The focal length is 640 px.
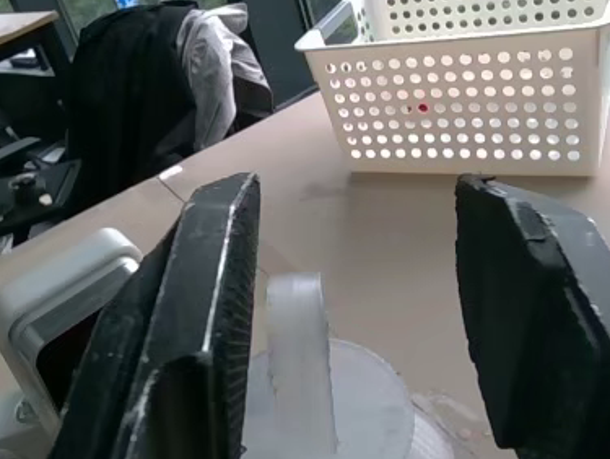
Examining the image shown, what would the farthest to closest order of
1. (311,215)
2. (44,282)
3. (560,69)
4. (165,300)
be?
1. (311,215)
2. (560,69)
3. (44,282)
4. (165,300)

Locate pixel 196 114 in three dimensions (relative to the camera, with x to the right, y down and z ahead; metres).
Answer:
(-0.189, -0.199, 1.098)

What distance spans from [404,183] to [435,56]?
0.407 ft

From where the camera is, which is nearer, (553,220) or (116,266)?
(553,220)

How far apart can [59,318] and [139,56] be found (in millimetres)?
1012

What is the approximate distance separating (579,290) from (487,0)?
1.757 feet

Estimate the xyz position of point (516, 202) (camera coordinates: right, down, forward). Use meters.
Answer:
(0.026, -0.003, 0.081)

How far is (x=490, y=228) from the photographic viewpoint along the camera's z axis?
0.085 metres

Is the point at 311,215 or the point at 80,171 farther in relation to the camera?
the point at 80,171

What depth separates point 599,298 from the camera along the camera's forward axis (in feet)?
0.218

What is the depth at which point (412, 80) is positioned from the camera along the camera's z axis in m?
0.487

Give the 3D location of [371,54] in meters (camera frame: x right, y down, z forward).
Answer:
(0.051, -0.134, 0.484)

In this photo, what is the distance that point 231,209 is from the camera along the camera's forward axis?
3.16 inches

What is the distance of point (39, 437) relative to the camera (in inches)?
10.01

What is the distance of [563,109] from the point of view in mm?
452

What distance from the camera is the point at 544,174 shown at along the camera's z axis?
19.45 inches

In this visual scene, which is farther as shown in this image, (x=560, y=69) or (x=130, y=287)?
(x=560, y=69)

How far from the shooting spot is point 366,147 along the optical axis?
546 millimetres

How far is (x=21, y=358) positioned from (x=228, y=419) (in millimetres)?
142

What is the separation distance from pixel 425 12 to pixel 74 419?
575 millimetres

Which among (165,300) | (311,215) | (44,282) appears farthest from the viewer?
(311,215)

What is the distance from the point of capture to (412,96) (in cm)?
49.7

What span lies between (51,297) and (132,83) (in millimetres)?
1007
